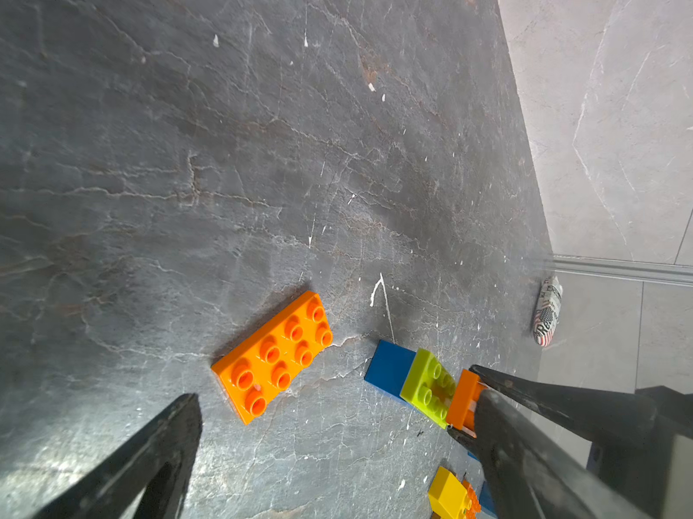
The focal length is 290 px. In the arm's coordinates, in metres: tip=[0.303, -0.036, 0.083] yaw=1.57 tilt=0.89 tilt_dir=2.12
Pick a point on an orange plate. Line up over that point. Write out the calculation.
Orange plate: pixel (258, 370)
Going straight down, the gripper lands at: (244, 357)
Error right in the picture ≈ 0.007 m
Error up in the picture ≈ -0.008 m
Picture right, in the arm's axes = (cos(yaw), sin(yaw)) = (cos(1.57), sin(1.57)) = (0.001, 1.000)
Picture up, in the arm's axes = (-sin(yaw), cos(yaw)) = (-1.000, 0.001)
Move = error right * picture right + error up * picture up = 0.007 * (0.001, 1.000) + (-0.008) * (-1.000, 0.001) = (0.008, 0.007) m
Goal = tip + move = (0.303, -0.036) + (0.008, 0.007) = (0.311, -0.029) m
Distance to move = sqrt(0.008^2 + 0.007^2) = 0.011 m
Lined up before moving (within 0.02 m)? 0.011 < 0.02, so yes
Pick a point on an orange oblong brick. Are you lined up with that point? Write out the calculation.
Orange oblong brick: pixel (469, 388)
Going straight down, the gripper lands at: (244, 357)
Error right in the picture ≈ 0.112 m
Error up in the picture ≈ -0.034 m
Picture right, in the arm's axes = (cos(yaw), sin(yaw)) = (cos(1.57), sin(1.57)) = (0.001, 1.000)
Picture up, in the arm's axes = (-sin(yaw), cos(yaw)) = (-1.000, 0.001)
Move = error right * picture right + error up * picture up = 0.112 * (0.001, 1.000) + (-0.034) * (-1.000, 0.001) = (0.034, 0.112) m
Goal = tip + move = (0.303, -0.036) + (0.034, 0.112) = (0.337, 0.076) m
Distance to move = sqrt(0.034^2 + 0.112^2) = 0.117 m
Lined up (within 0.02 m)? 0.117 >= 0.02, so no
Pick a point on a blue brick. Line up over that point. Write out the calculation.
Blue brick: pixel (391, 361)
Going straight down, the gripper lands at: (244, 357)
Error right in the picture ≈ 0.111 m
Error up in the picture ≈ -0.034 m
Picture right, in the arm's axes = (cos(yaw), sin(yaw)) = (cos(1.57), sin(1.57)) = (0.001, 1.000)
Picture up, in the arm's axes = (-sin(yaw), cos(yaw)) = (-1.000, 0.001)
Move = error right * picture right + error up * picture up = 0.111 * (0.001, 1.000) + (-0.034) * (-1.000, 0.001) = (0.034, 0.111) m
Goal = tip + move = (0.303, -0.036) + (0.034, 0.111) = (0.337, 0.075) m
Distance to move = sqrt(0.034^2 + 0.111^2) = 0.116 m
Lined up before moving (within 0.02 m)? 0.116 >= 0.02, so no
